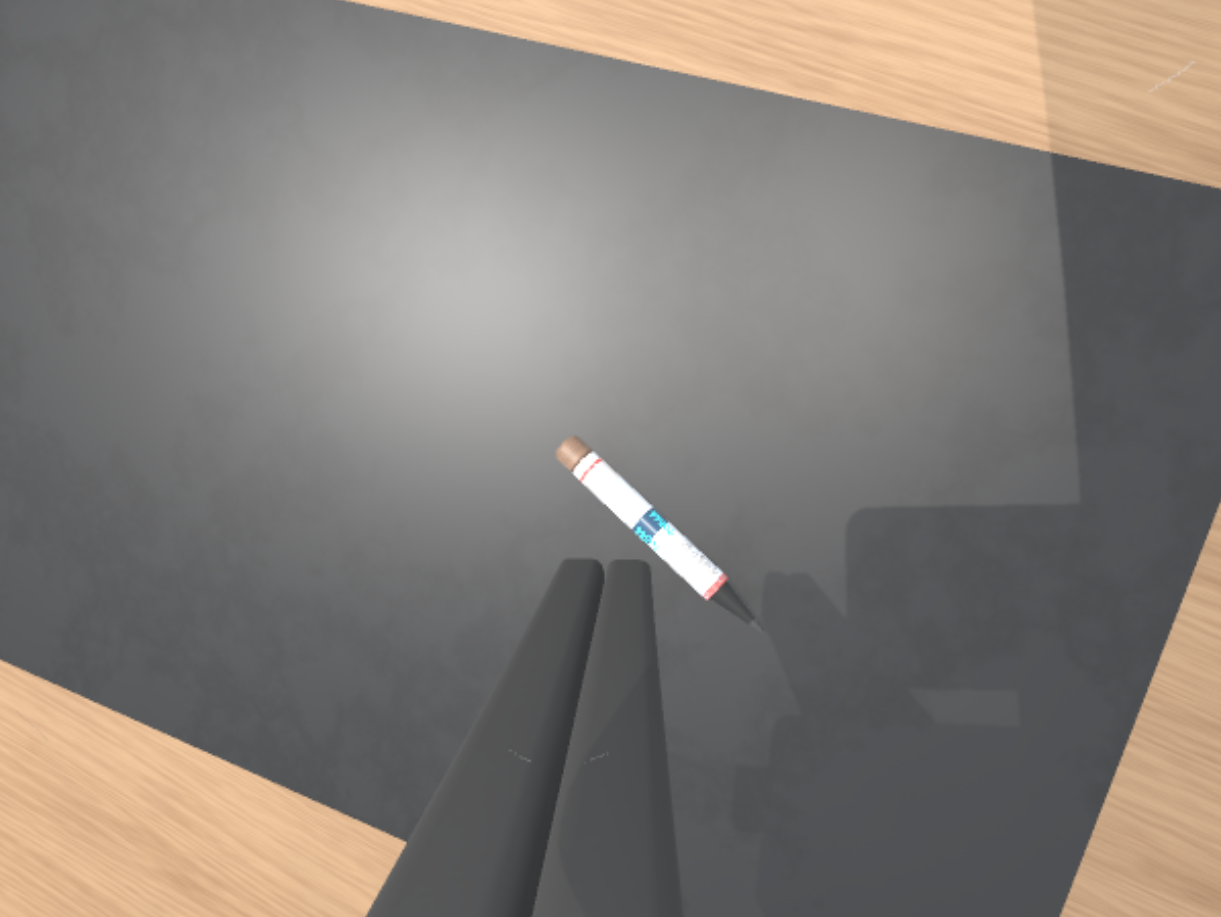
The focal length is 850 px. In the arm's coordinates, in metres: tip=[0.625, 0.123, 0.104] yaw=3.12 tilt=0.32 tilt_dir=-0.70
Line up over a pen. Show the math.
Pen: pixel (652, 527)
Going straight down, the gripper lands at: (766, 481)
Offset right in the image ≈ -0.035 m
Offset up in the image ≈ -0.016 m
Image right, in the arm's axes = (cos(yaw), sin(yaw)) = (cos(3.12), sin(3.12)) = (-1.000, 0.022)
Image up, in the arm's axes = (-sin(yaw), cos(yaw)) = (-0.022, -1.000)
Move = offset right × image right + offset up × image up = -0.035 × (-1.000, 0.022) + (-0.016) × (-0.022, -1.000) = (0.035, 0.015) m
Target = tip + move = (0.625, 0.123) + (0.035, 0.015) = (0.660, 0.138) m
Length of the move = √(0.035² + 0.015²) = 0.038 m
Lined up before moving (within 0.02 m)? 0.038 ≥ 0.02, so no
